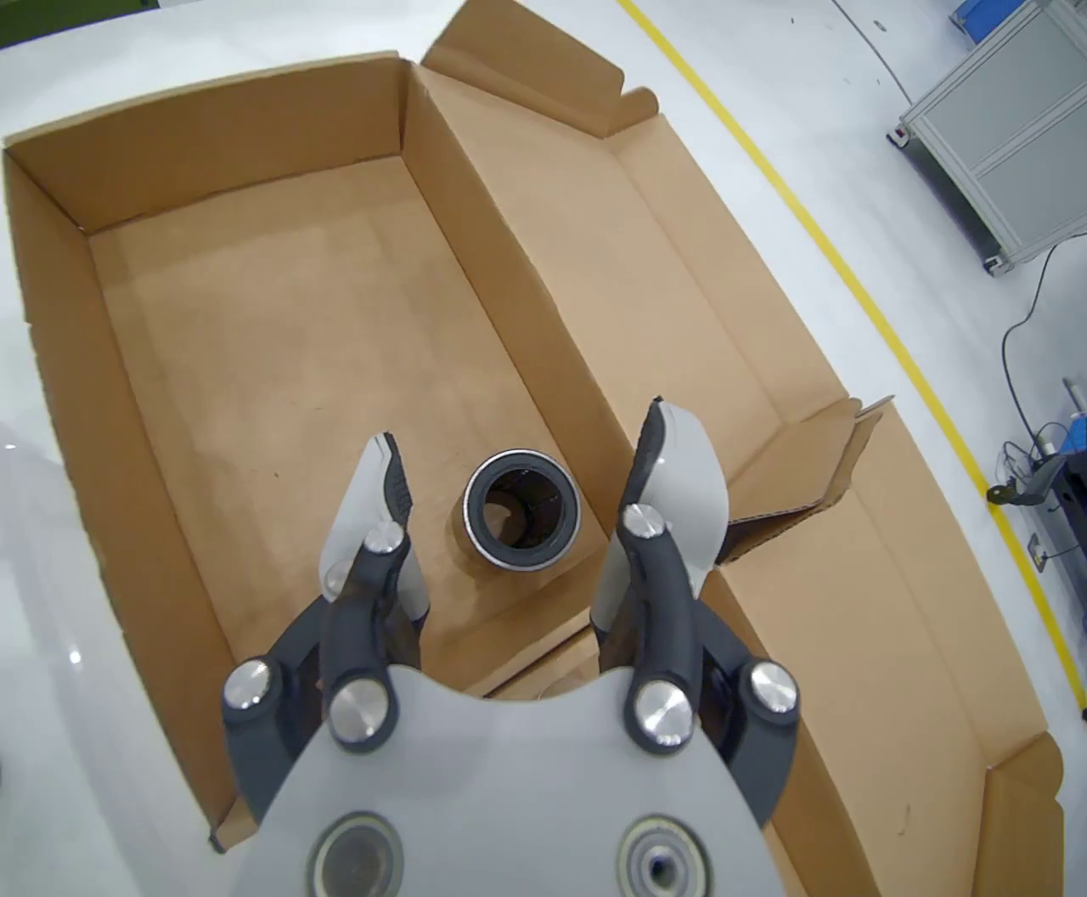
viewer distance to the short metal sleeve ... 230 millimetres.
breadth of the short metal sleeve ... 52 millimetres.
